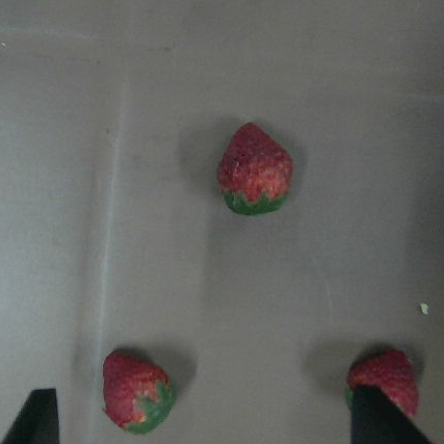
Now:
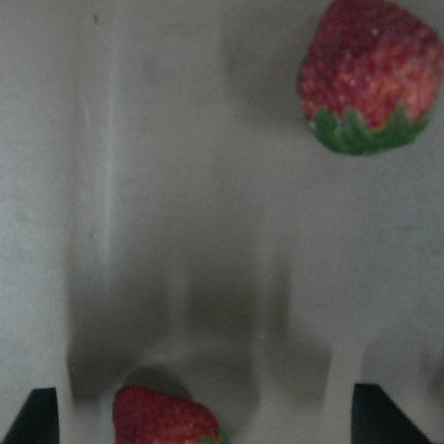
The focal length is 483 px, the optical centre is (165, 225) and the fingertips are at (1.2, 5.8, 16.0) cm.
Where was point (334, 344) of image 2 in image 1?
[243, 332]
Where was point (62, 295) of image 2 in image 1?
[76, 293]
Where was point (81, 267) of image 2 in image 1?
[89, 276]
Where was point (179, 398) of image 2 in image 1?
[145, 360]
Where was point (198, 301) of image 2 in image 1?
[159, 300]
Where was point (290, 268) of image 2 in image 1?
[217, 281]
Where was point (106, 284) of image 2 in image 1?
[104, 287]
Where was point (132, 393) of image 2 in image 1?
[116, 355]
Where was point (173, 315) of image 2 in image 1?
[144, 308]
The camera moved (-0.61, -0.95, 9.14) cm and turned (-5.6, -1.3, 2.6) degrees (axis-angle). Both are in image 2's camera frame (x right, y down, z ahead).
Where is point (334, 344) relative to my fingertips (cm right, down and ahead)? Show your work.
In image 1: (243, 332)
Lens distortion: small
Without the rotation = (243, 332) rotated by (5.6, 1.3, -2.6) degrees = (257, 280)
Shift in x = 257 - 334 = -77 px
Pixels from centre = 257 - 165 = 92 px
Depth = (focal length * move right - pixels from centre * move ahead) / shift = (483 * (-0.61) - 92 * 9.14) / (-77) = (-294.63 - 840.88) / (-77) = -1135.51 / (-77) = 14.7 cm
Right of the camera = (x - centre x) * depth / focal length = (334 - 165) * 14.7 / 483 = 5.1 cm
Down from the camera = (y - centre y) * depth / focal length = (344 - 225) * 14.7 / 483 = 3.6 cm
From the fingertips = (right, down, depth) - fingertips = (5.1, 3.6, 14.7) - (1.2, 5.8, 16.0) = (3.9, -2.2, -1.3) cm
If I closed now, would that point be between the fingertips? no
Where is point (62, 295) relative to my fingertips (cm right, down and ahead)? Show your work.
In image 1: (76, 293)
Lens distortion: small
Without the rotation = (76, 293) rotated by (5.6, 1.3, -2.6) degrees = (90, 249)
Shift in y = 249 - 295 = -46 px
Pixels from centre = 249 - 225 = 24 px
Depth = (focal length * move down - pixels from centre * move ahead) / shift = (483 * (-0.95) - 24 * 9.14) / (-46) = (-458.85 - 219.36) / (-46) = -678.21 / (-46) = 14.7 cm
Right of the camera = (x - centre x) * depth / focal length = (62 - 165) * 14.7 / 483 = -3.1 cm
Down from the camera = (y - centre y) * depth / focal length = (295 - 225) * 14.7 / 483 = 2.1 cm
From the fingertips = (right, down, depth) - fingertips = (-3.1, 2.1, 14.7) - (1.2, 5.8, 16.0) = (-4.3, -3.7, -1.3) cm
If I closed now, would that point be between the fingertips? no
